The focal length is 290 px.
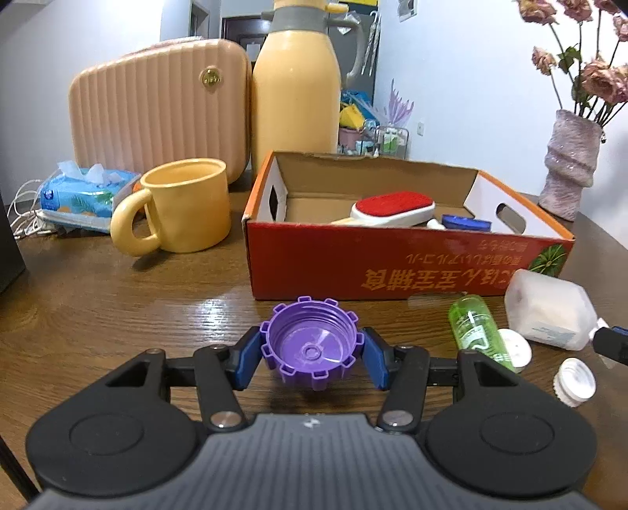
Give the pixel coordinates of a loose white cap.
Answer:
[575, 383]

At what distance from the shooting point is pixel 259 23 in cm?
325.2

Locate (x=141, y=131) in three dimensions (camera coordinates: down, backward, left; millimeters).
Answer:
(-193, -348, 253)

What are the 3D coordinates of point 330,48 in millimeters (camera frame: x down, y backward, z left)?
(-322, -356, -26)

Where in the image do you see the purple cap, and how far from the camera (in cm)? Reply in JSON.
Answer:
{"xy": [310, 347], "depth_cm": 15.0}

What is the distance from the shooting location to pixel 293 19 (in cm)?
31.1

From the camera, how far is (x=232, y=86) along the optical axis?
0.34m

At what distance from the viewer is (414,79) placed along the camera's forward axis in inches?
65.09

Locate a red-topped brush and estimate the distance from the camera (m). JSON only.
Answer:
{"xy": [393, 206], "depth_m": 0.331}

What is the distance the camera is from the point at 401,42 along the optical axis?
1.74 metres

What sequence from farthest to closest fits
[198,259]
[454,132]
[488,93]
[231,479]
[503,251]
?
[454,132], [488,93], [198,259], [503,251], [231,479]

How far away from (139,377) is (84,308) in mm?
194

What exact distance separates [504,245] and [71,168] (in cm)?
51.0

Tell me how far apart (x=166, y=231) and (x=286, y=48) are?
29.6 centimetres

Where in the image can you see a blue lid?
[465, 224]

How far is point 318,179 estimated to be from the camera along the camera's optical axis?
0.40 metres

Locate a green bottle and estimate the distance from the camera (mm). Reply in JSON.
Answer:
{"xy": [471, 326], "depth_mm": 179}

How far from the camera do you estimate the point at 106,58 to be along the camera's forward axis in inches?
65.20

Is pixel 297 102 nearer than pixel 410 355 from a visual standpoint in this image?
No

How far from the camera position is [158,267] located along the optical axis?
0.26m

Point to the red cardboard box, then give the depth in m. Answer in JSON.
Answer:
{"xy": [393, 259], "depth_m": 0.213}

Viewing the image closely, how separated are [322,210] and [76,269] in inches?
12.44

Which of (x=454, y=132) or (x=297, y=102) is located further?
(x=454, y=132)
